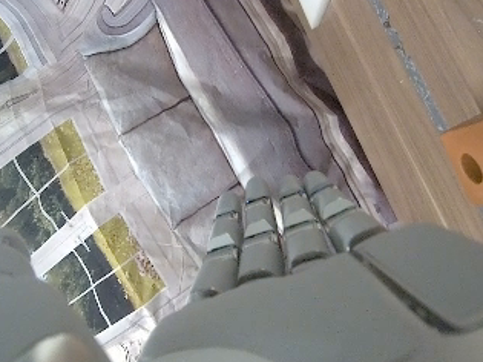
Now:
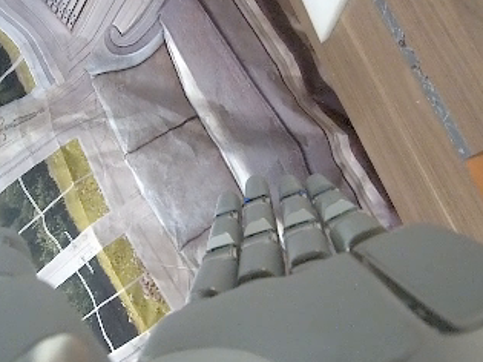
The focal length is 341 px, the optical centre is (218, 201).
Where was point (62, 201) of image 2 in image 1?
[57, 182]
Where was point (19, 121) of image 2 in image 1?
[11, 103]
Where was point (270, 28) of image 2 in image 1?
[262, 9]
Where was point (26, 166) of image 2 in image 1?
[21, 147]
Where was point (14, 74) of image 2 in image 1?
[5, 54]
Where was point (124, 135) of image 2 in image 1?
[118, 116]
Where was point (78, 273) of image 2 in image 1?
[75, 252]
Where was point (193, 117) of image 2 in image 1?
[186, 98]
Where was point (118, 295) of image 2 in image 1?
[114, 272]
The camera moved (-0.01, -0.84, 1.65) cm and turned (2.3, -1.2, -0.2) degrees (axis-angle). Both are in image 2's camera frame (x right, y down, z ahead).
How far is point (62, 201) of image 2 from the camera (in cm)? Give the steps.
In image 1: (57, 182)
Lens distortion: small
With the camera's turn undone = (57, 182) rotated by (-2.3, 1.2, 0.2) degrees = (66, 195)
Parallax in y = 195 - 201 = -6 px, too small to triangulate
Depth ≈ 61.1 cm
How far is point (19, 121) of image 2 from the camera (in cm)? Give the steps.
In image 1: (11, 103)
Lens distortion: small, but non-square pixels can throw off triangulation
Depth ≈ 68.3 cm
